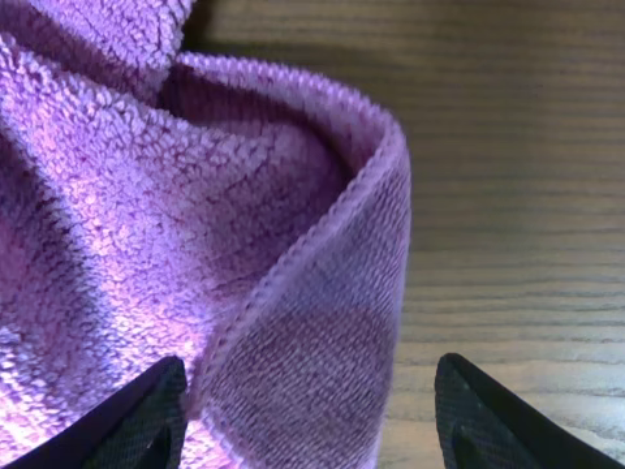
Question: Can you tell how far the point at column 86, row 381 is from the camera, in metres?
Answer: 0.124

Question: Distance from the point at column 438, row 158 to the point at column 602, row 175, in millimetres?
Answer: 52

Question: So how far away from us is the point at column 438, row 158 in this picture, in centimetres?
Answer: 12.2

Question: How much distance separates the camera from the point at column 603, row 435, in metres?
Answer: 0.146

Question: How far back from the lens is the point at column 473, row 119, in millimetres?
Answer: 121

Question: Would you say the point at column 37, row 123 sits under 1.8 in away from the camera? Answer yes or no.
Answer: No.

